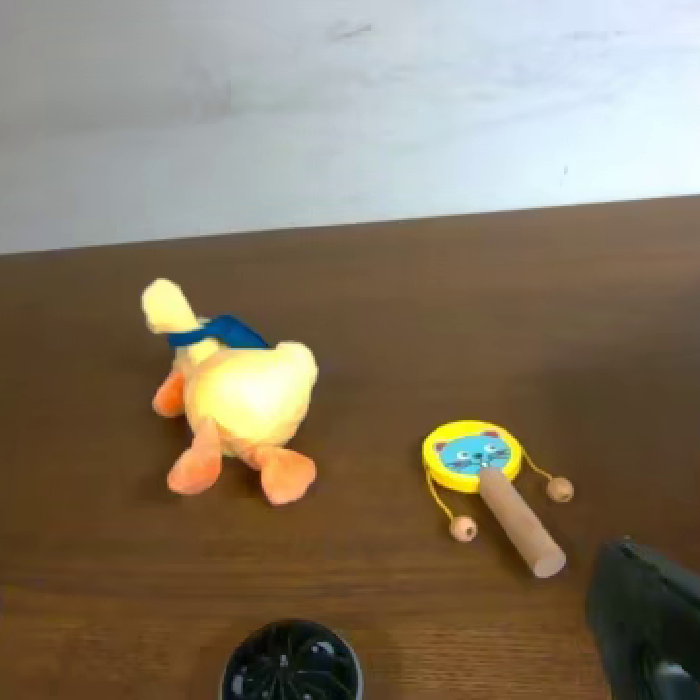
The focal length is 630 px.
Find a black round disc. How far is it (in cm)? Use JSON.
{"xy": [296, 662], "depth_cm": 23.4}
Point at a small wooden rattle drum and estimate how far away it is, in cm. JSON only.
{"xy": [473, 454], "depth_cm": 32.6}
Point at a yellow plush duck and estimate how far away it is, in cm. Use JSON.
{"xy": [240, 387], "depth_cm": 33.5}
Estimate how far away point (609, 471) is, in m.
0.319
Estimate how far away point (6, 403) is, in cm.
44.8
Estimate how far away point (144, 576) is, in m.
0.306
